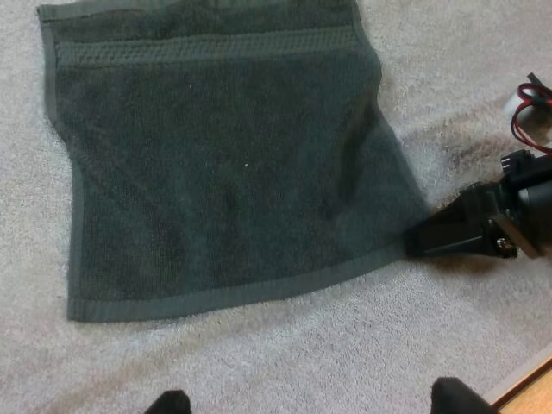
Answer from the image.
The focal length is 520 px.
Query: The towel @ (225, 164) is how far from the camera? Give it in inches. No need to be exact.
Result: 16 in
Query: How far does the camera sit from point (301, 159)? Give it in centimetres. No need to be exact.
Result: 42 cm
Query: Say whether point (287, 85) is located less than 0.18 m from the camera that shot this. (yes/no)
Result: no
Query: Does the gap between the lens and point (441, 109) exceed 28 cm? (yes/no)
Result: yes
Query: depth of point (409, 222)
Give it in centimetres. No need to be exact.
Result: 41 cm
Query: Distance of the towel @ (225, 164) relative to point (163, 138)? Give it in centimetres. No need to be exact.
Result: 5 cm
